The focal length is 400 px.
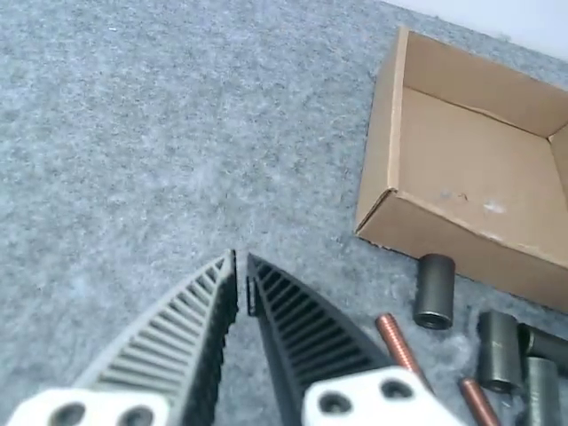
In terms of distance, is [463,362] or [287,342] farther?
[463,362]

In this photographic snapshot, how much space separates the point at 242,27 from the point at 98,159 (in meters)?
0.18

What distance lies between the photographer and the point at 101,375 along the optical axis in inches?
3.16

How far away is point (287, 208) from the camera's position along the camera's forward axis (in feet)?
0.74

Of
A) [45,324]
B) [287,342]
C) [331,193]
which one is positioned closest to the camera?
[287,342]

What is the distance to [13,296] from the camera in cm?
16.3

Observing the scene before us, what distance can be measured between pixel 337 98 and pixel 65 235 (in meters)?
0.21

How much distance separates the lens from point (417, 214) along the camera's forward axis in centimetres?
20.5

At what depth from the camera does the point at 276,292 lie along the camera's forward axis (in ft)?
0.38

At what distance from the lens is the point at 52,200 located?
191 millimetres

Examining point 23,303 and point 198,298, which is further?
point 23,303

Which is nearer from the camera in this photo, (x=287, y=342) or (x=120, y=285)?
(x=287, y=342)

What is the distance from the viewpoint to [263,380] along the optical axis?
0.17 m

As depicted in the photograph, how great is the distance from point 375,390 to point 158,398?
39 mm

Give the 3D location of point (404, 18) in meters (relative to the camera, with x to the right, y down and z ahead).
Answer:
(0.126, -0.201, 0.419)

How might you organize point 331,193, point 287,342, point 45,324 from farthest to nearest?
point 331,193, point 45,324, point 287,342

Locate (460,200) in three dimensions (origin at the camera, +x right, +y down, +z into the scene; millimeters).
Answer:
(125, -8, 285)

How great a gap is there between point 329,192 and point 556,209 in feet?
0.61

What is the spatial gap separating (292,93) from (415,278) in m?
0.16

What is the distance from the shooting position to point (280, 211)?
8.79 inches

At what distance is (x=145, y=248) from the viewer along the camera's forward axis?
190mm

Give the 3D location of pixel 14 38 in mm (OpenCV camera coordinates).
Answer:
(-176, -113, 262)

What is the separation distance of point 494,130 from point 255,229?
0.813 feet
